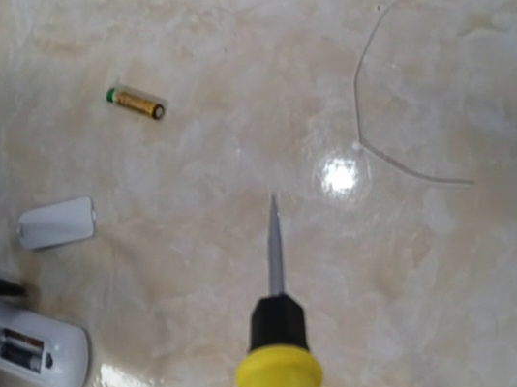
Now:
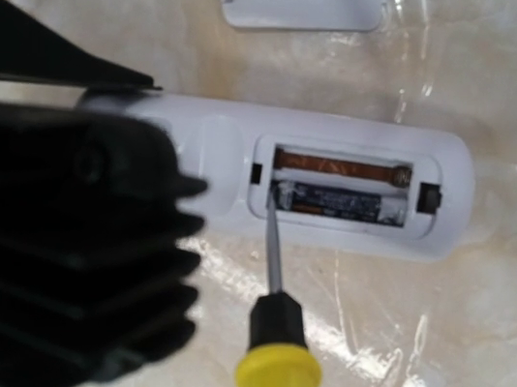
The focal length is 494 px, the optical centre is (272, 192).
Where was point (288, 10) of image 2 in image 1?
[50, 235]
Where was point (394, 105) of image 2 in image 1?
[108, 277]
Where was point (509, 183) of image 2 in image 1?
[177, 310]
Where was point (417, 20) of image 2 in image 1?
[111, 225]
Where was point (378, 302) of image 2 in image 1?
out of view
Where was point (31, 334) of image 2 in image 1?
out of view
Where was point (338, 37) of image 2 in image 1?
[77, 244]
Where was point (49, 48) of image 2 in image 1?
out of view
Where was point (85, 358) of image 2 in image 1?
on the gripper
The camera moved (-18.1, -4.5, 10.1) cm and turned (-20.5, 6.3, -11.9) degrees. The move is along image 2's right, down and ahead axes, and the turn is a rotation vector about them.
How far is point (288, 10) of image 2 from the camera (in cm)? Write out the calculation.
Same point in image 1: (50, 235)
Lens distortion: too large to triangulate
Estimated depth: about 18.2 cm
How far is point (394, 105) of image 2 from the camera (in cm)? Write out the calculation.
Same point in image 1: (108, 277)
Lens distortion: too large to triangulate
Estimated depth: about 18.4 cm
